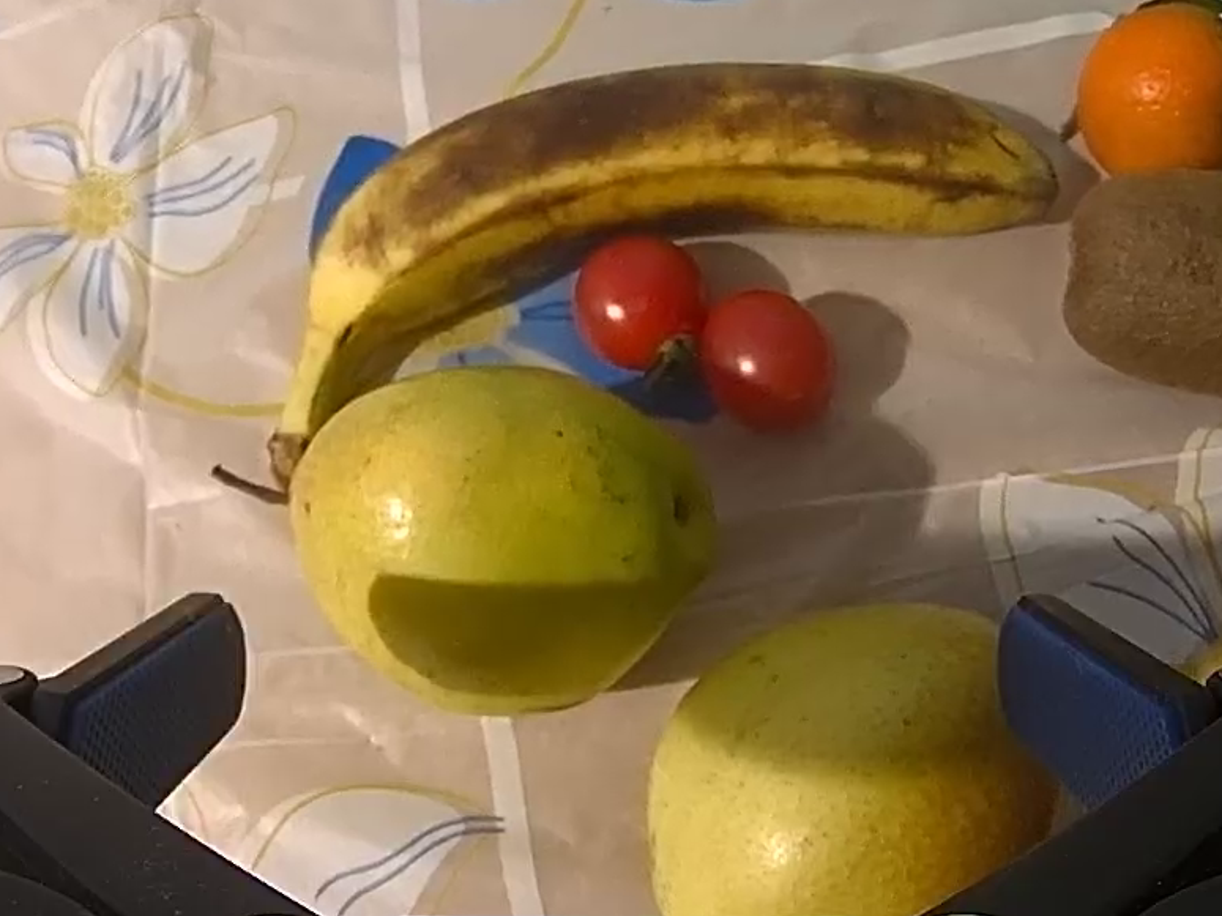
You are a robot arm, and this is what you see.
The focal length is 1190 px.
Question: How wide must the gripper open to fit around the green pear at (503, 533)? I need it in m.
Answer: 0.061 meters

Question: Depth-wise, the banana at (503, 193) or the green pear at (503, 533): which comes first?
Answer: the green pear

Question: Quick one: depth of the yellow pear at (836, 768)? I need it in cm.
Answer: 15.4 centimeters

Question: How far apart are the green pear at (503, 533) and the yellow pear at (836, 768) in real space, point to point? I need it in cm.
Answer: 5.8 centimeters

